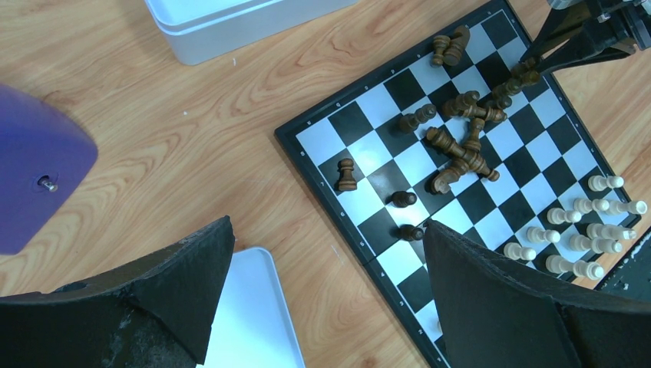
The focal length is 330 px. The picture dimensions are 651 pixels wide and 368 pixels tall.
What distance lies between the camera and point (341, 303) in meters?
0.303

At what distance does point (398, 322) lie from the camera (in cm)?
30.9

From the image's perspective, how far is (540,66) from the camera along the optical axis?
301 millimetres

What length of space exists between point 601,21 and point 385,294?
257 millimetres

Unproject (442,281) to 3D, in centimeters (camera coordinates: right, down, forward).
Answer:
(4.2, 3.6, 12.5)

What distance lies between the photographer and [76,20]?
0.278 meters

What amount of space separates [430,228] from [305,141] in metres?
0.173

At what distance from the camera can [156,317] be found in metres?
0.082

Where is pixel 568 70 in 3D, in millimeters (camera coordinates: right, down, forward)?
(267, -132, 369)

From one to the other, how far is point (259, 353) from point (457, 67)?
322mm

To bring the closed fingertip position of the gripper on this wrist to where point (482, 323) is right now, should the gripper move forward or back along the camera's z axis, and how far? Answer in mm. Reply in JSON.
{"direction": "back", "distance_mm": 56}

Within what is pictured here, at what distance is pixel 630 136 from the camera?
0.379 meters

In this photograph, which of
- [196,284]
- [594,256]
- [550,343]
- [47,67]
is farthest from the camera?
[594,256]

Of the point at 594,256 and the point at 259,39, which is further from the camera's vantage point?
the point at 594,256

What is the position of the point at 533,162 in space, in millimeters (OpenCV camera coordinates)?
(203, -25, 332)

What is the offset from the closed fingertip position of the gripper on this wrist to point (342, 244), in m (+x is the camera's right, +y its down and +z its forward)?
(0.011, 0.035, 0.157)

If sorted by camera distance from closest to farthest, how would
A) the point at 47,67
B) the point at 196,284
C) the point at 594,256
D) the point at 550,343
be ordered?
the point at 550,343 < the point at 196,284 < the point at 47,67 < the point at 594,256

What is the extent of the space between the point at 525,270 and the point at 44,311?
0.106 meters

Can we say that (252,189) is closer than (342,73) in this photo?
Yes

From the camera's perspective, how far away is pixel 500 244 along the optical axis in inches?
12.53

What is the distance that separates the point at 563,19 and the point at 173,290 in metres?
0.326

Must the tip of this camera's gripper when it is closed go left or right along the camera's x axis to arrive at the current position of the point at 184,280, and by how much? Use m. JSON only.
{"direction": "left", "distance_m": 0.042}

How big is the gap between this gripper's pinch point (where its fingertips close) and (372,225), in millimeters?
153

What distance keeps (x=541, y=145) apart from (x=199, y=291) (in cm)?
35.2

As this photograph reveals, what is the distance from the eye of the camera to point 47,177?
0.235m

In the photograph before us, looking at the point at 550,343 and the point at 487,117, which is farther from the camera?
the point at 487,117

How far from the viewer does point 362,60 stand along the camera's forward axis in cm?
32.4
